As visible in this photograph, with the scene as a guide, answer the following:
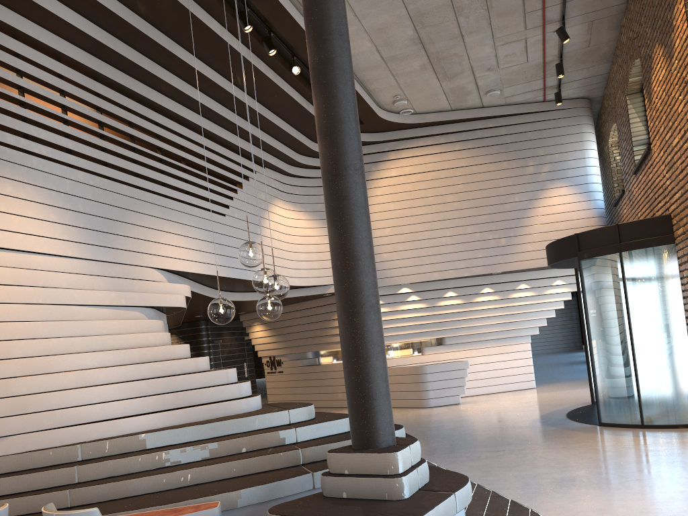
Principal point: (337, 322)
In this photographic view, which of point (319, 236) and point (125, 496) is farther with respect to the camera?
point (319, 236)

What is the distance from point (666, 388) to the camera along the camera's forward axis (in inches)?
305

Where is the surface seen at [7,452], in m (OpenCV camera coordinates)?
(-3.09, 1.22, 5.55)

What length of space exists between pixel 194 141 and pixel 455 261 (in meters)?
5.99

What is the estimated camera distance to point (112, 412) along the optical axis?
6.14 m

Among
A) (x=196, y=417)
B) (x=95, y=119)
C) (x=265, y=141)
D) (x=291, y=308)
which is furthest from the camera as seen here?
(x=291, y=308)

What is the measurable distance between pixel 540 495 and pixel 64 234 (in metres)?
5.60

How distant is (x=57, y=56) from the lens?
681cm

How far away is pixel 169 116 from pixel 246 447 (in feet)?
17.4

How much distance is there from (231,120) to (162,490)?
636 centimetres

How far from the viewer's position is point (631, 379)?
8.01 m

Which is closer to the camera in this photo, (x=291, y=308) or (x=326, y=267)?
(x=326, y=267)

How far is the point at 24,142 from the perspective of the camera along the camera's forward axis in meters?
6.16

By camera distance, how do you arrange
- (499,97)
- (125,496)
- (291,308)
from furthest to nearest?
(291,308), (499,97), (125,496)

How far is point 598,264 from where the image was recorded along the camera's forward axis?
826cm

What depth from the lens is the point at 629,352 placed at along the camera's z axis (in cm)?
801

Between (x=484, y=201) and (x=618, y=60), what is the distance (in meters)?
3.53

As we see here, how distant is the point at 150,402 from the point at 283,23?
529 centimetres

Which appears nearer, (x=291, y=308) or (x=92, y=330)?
(x=92, y=330)

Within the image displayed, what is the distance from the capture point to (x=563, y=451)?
709cm

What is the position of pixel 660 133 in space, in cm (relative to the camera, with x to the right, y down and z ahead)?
(421, -245, 770)

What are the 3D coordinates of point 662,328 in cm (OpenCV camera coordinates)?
(426, 8, 775)

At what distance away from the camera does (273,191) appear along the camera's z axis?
39.2 feet
